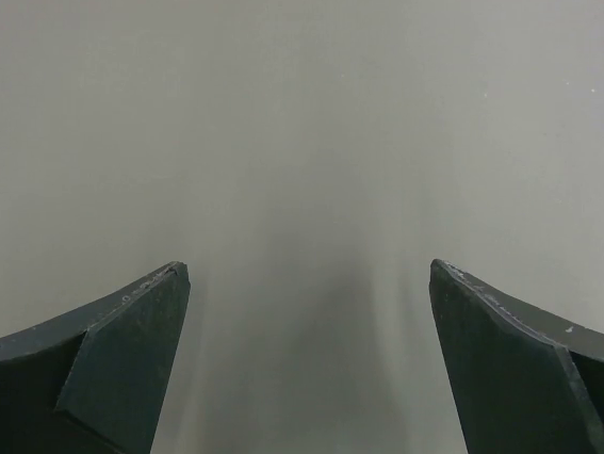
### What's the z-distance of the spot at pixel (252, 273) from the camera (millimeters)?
That's 197 mm.

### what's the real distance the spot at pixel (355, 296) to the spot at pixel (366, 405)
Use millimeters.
It comes to 46 mm.

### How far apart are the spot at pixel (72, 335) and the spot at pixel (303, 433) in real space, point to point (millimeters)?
Roughly 115 mm in a straight line.

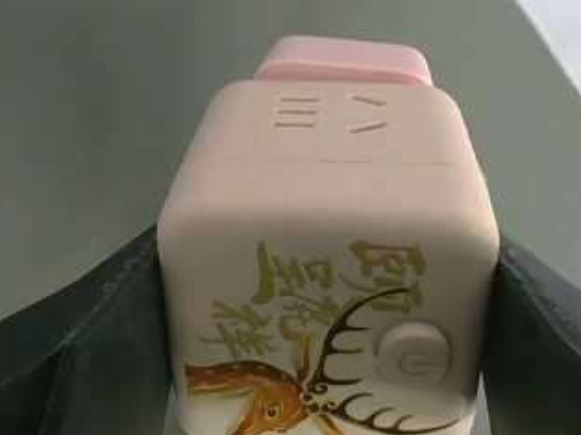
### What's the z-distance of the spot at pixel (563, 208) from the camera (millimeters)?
That's 507 mm.

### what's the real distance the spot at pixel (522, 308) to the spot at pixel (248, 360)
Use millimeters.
It comes to 48 mm.

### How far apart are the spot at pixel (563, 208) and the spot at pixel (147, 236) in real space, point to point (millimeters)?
Roughly 428 mm in a straight line.

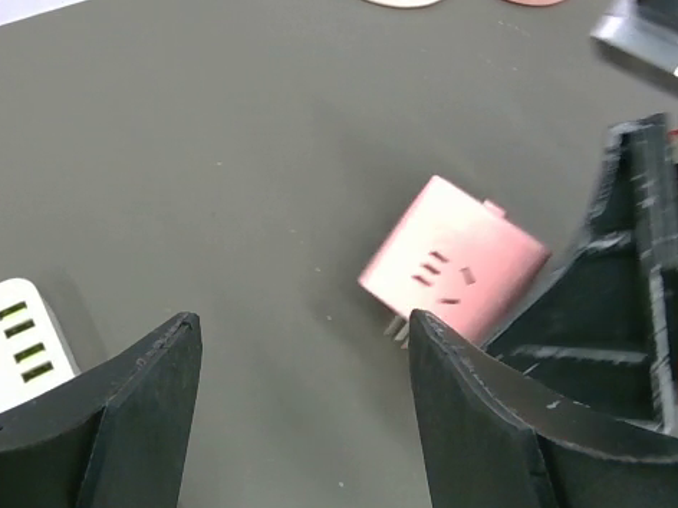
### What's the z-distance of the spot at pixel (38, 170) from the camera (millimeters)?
That's 303 mm.

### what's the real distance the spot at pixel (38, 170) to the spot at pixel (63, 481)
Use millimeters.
It comes to 284 mm.

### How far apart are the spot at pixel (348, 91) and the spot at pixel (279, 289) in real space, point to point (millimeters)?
Roughly 154 mm in a straight line.

